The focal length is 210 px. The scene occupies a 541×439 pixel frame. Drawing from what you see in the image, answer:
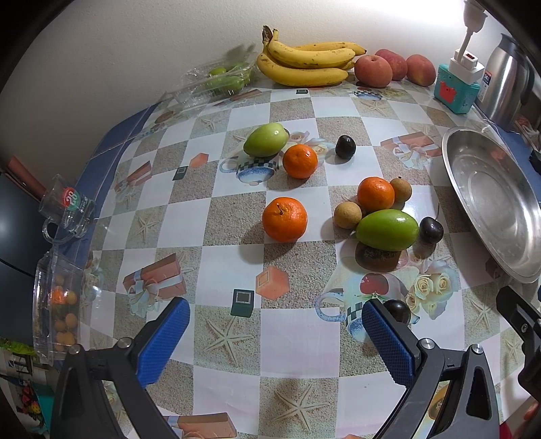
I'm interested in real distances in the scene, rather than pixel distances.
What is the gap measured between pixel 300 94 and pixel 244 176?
7.76 inches

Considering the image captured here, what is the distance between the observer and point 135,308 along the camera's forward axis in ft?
0.649

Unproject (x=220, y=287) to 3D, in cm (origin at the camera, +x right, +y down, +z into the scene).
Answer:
(-5.1, 4.7, 19.0)

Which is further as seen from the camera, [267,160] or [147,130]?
[147,130]

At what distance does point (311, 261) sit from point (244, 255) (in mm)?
65

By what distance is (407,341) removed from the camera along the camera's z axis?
2.53 inches

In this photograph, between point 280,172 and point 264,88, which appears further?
point 264,88

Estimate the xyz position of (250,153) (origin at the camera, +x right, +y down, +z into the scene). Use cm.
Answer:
(-2.8, -10.0, 23.1)

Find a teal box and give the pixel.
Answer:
[457, 89]

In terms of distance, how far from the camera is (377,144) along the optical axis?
22.5cm

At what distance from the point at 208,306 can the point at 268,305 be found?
59 mm

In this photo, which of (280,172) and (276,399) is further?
(280,172)

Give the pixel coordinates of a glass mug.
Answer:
(67, 206)

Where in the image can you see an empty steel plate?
(459,169)

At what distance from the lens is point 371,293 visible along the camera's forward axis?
0.161 metres

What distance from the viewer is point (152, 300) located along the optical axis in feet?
0.647

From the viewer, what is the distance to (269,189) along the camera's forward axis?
0.226m

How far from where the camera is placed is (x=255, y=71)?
32.1cm

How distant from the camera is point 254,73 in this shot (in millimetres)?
322

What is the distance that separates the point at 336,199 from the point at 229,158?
0.496ft
